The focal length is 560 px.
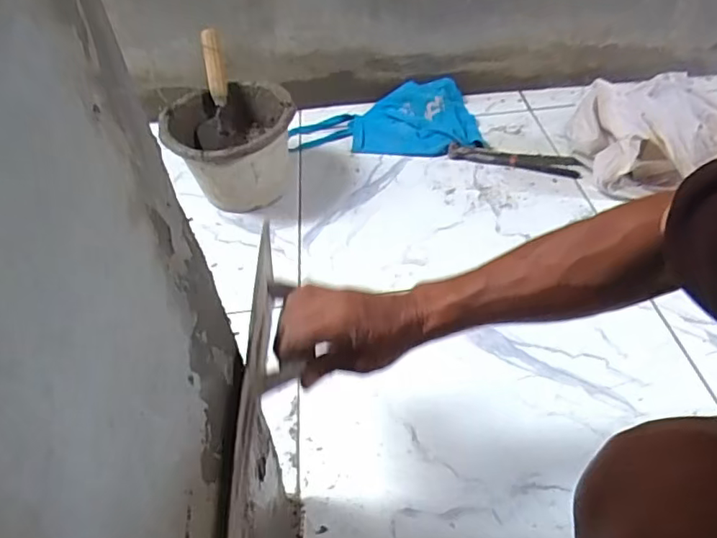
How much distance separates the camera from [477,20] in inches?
49.21

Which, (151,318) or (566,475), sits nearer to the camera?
(151,318)

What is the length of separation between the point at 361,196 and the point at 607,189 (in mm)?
436

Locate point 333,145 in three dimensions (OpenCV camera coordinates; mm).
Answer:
(-49, -260, 1185)

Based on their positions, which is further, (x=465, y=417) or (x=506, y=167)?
(x=506, y=167)

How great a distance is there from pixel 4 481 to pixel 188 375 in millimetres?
163

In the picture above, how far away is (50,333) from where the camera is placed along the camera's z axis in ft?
0.658

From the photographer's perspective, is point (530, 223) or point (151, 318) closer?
point (151, 318)

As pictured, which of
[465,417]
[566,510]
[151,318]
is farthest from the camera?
[465,417]

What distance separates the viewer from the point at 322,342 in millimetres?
448

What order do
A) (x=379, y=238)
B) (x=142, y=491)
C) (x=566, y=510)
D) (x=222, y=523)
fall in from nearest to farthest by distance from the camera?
(x=142, y=491) < (x=222, y=523) < (x=566, y=510) < (x=379, y=238)

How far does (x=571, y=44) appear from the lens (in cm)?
122.1

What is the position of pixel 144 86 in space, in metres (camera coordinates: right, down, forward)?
(-0.445, -0.384, 1.222)

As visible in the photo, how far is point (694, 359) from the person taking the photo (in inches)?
27.60

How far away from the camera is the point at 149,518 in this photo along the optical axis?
0.854ft

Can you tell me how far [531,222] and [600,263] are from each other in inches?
20.87

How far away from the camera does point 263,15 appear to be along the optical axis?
4.017ft

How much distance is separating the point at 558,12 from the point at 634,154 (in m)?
0.430

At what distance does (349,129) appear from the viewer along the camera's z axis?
1211 millimetres

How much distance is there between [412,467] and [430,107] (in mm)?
790

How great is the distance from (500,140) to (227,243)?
0.587 m

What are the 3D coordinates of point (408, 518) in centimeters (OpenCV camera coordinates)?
(5.4, 26.2, 59.1)

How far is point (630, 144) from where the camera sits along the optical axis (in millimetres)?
914
